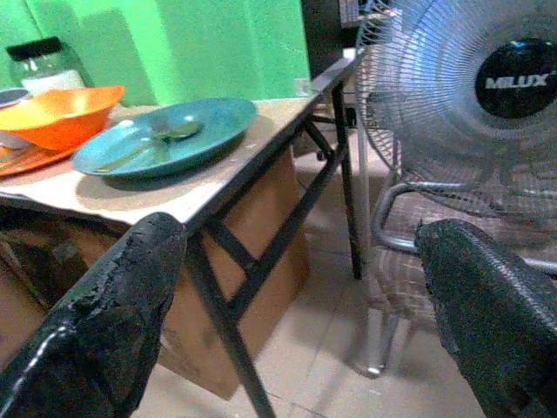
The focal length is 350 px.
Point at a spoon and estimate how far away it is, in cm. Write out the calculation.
Location: (188, 130)
Edges: (94, 169), (200, 122)
Apparent span = √((200 - 94)² + (169 - 122)²) = 116 px
True span ≈ 14.3 cm
Distance = focal length · true span / apparent span = 350 · 14.3 / 116 = 43.1 cm
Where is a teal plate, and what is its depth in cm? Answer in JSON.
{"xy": [224, 117], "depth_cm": 45.1}
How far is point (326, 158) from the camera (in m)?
0.77
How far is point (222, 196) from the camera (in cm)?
35.4
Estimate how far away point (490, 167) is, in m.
0.47
